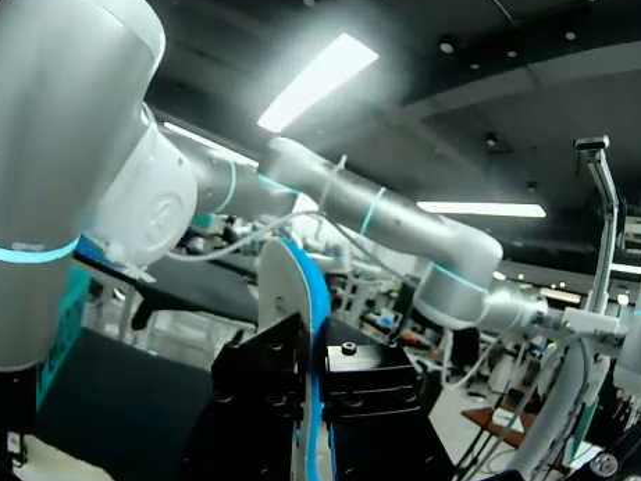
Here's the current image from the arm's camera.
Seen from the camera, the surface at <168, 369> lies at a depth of 0.6 metres.
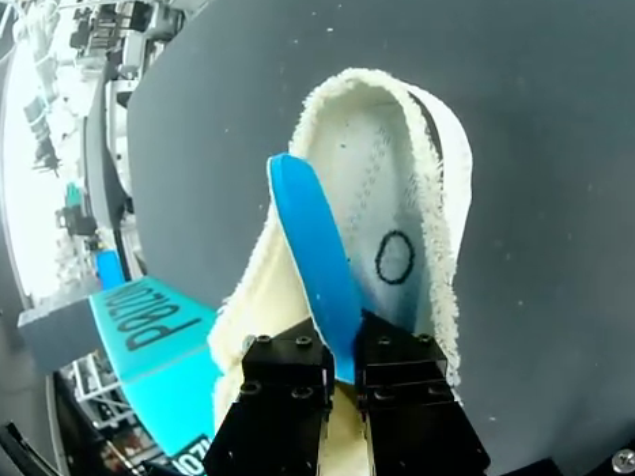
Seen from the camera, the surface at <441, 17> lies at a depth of 0.1 metres.
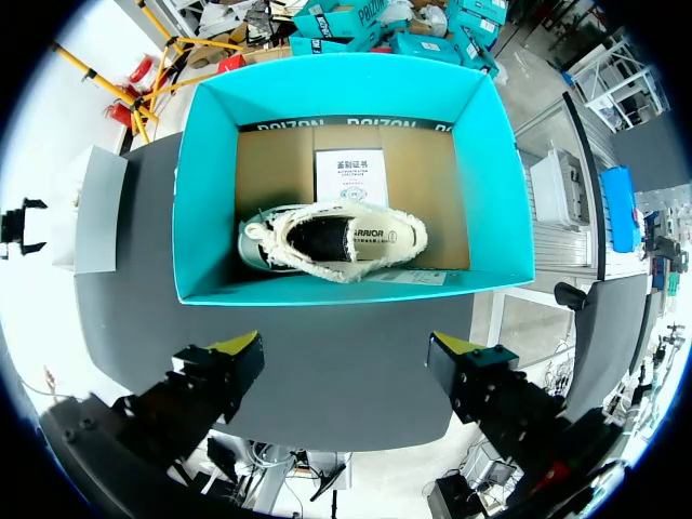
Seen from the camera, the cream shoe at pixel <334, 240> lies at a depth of 0.3 metres.
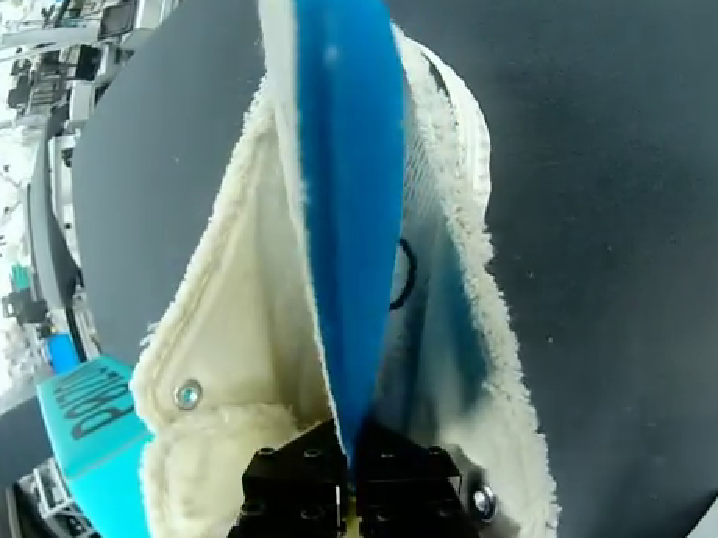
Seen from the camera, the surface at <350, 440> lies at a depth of 0.1 metres.
